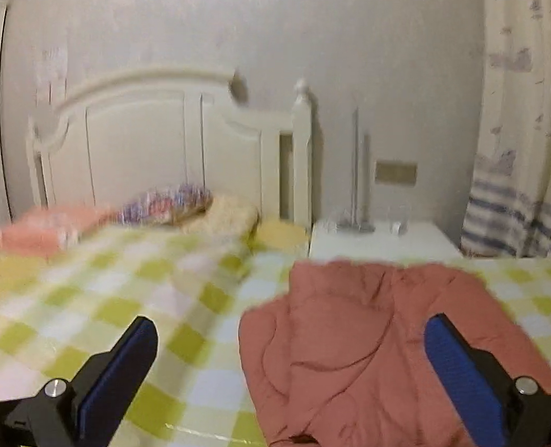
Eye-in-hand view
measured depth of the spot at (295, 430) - 7.0 inches
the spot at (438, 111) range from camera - 44.6 inches
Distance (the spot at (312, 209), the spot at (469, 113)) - 31.1 inches
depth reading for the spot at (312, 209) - 52.7 inches
